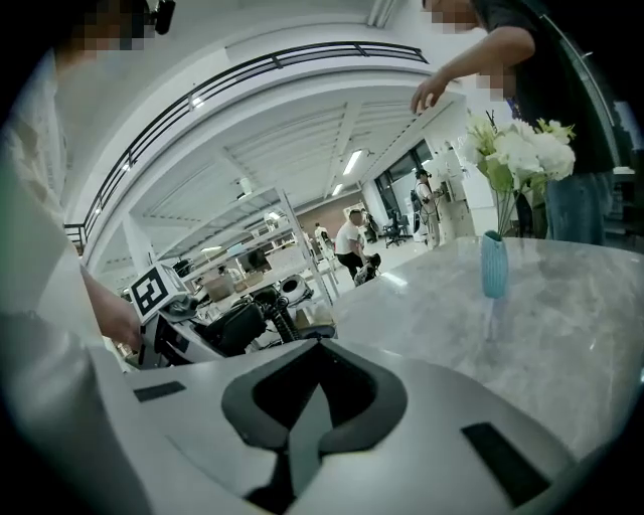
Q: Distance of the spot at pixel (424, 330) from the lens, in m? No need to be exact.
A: Roughly 0.23 meters.
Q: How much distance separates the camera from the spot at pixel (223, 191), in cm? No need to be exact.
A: 267 centimeters.
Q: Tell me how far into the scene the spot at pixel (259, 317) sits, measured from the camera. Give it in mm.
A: The camera is 206 millimeters from the spot at pixel (259, 317).
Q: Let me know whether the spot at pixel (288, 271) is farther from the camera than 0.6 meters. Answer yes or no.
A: Yes.
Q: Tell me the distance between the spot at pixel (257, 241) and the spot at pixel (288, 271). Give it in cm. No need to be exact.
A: It comes to 42 centimeters.
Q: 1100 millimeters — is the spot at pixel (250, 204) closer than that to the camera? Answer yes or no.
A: No.
